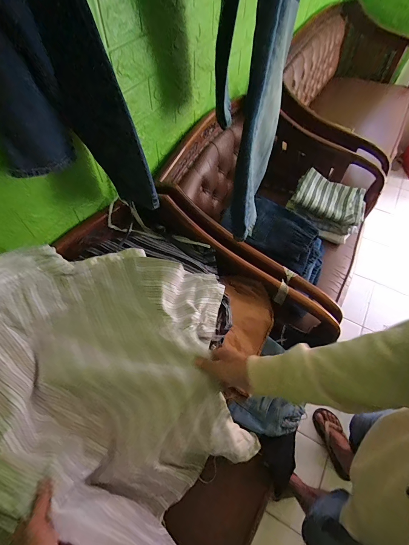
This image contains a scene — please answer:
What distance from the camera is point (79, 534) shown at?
36.7cm

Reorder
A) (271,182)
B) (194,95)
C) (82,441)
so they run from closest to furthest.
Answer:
(82,441)
(194,95)
(271,182)

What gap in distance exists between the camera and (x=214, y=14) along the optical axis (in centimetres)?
70.8

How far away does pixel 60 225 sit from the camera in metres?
0.593

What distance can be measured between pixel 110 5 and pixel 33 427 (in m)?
0.705

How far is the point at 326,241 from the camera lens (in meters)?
1.028

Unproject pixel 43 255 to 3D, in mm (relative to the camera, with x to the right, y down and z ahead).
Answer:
(-297, -31, 512)

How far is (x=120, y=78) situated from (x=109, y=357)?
21.61 inches

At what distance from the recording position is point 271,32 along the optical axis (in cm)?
31.6

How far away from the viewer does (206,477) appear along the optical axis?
0.686m

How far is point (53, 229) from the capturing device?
582 millimetres

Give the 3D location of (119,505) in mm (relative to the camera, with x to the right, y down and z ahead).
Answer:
(-143, 394, 468)

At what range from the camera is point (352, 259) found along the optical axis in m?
1.021

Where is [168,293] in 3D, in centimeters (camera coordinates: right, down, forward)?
(-7.2, 4.1, 54.7)

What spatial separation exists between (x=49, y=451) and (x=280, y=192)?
1292 millimetres

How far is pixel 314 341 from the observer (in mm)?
772

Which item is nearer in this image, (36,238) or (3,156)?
(3,156)

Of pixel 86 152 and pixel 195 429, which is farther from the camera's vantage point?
pixel 86 152

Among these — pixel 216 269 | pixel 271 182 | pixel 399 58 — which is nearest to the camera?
pixel 216 269

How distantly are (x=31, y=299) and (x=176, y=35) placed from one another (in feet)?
2.170

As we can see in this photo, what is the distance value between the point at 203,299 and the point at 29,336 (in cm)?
33.5

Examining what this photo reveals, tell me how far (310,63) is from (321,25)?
0.149 meters
